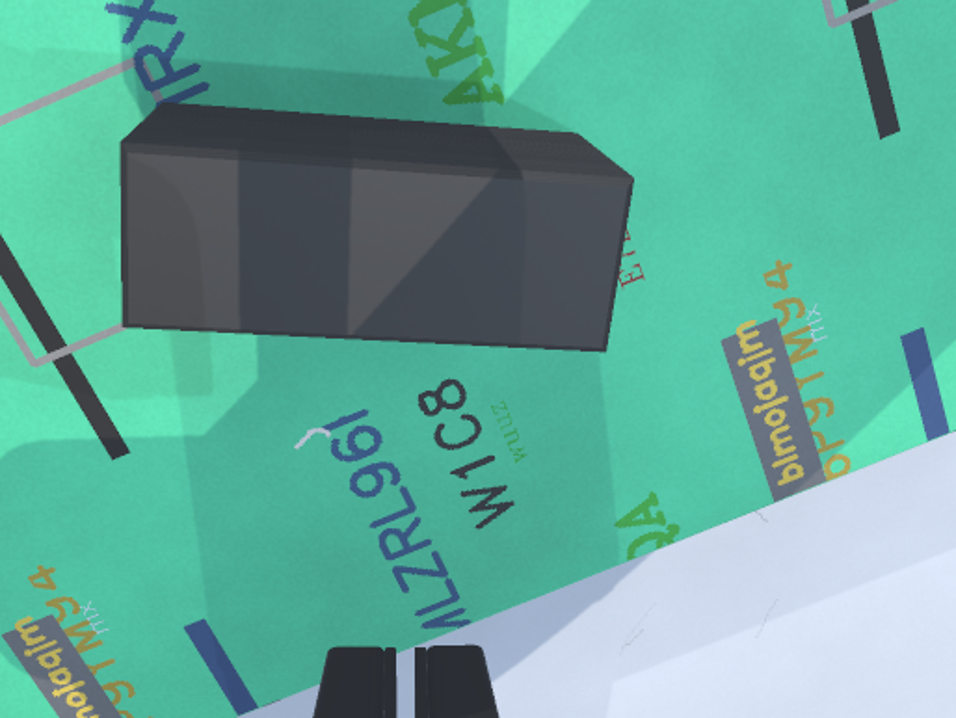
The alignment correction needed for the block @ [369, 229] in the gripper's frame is zero centimetres left and five centimetres up.
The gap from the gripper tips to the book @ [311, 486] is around eight centimetres.
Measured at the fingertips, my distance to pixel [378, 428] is seven centimetres.
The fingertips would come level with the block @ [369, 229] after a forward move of four centimetres.
